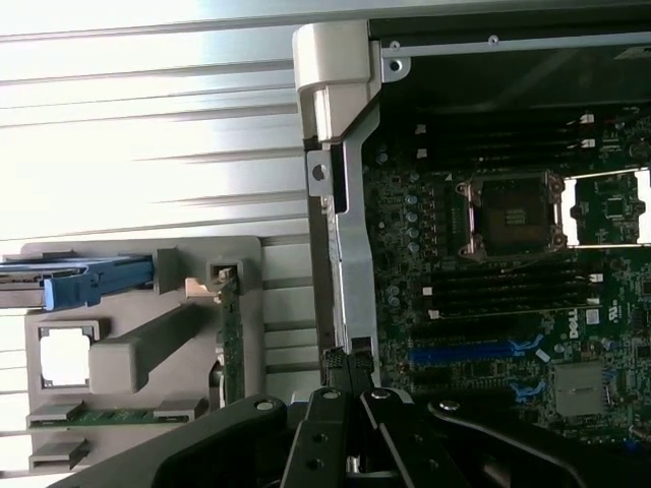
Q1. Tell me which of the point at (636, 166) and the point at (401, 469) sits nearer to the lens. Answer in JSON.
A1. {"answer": "point at (401, 469)"}

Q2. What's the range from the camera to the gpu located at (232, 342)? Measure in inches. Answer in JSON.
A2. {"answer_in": 12.0}

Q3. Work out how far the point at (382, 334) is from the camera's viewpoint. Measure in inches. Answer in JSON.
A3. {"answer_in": 13.9}

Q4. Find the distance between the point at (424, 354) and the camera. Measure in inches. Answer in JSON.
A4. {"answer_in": 13.8}

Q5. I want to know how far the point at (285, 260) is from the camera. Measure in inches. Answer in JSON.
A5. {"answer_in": 14.5}

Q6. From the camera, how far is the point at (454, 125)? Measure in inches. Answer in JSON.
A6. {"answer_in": 13.5}

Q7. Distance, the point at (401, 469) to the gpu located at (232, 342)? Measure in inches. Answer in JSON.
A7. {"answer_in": 9.7}

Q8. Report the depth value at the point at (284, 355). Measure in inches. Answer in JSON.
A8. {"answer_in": 14.7}

